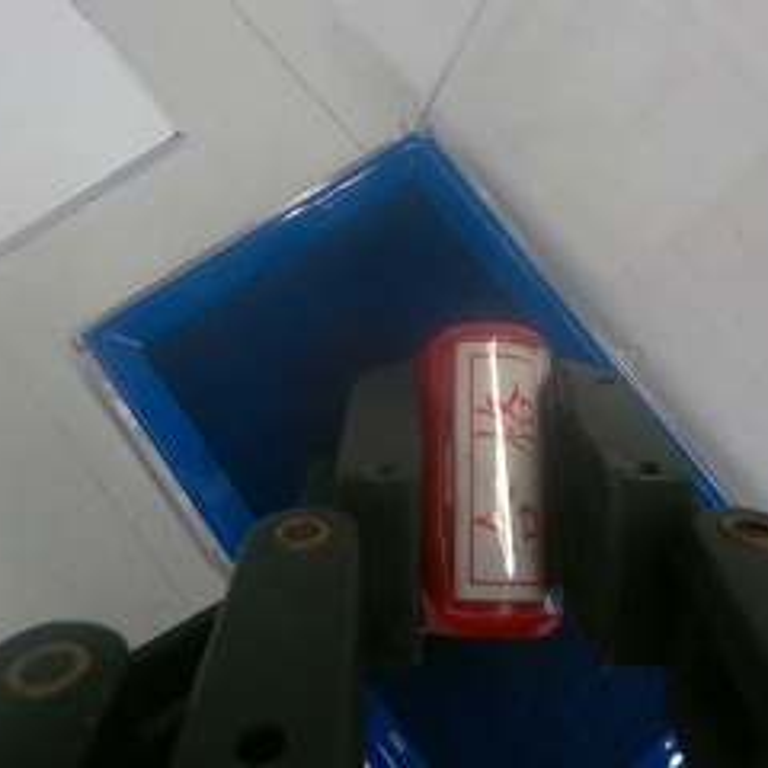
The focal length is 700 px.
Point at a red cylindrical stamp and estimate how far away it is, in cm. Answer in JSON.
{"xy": [484, 395], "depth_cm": 9.8}
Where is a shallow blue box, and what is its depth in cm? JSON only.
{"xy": [232, 356], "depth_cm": 13.5}
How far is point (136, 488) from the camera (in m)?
0.142
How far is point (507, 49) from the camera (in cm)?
17.8
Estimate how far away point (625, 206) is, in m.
0.169
